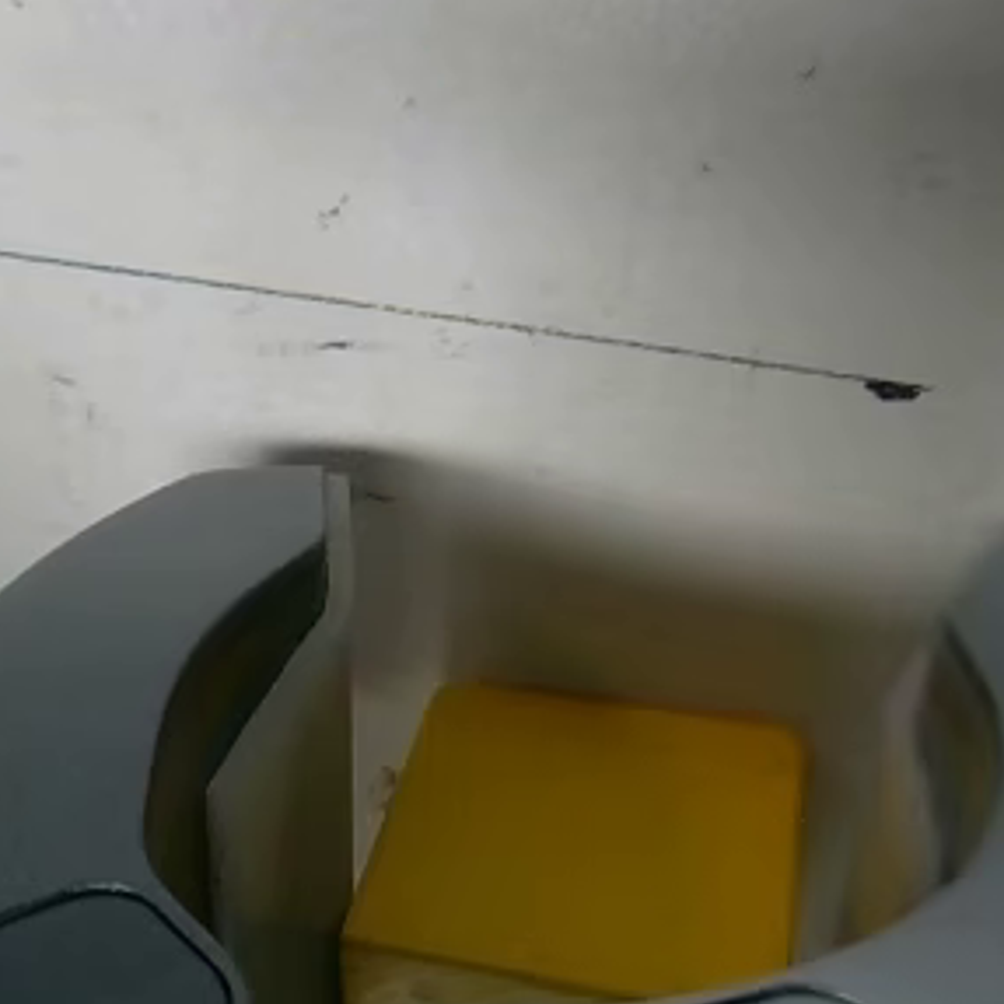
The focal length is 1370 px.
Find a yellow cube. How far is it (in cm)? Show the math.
Location: (582, 848)
Edges: (372, 853), (802, 853)
Span in the image = 802 - 372 = 430 px
Actual span ≈ 3.9 cm
Depth = focal length · actual span / span in the image = 1370 · 3.9 / 430 = 12.4 cm
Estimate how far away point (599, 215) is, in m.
0.115
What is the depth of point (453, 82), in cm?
11.3
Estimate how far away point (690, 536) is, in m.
0.130
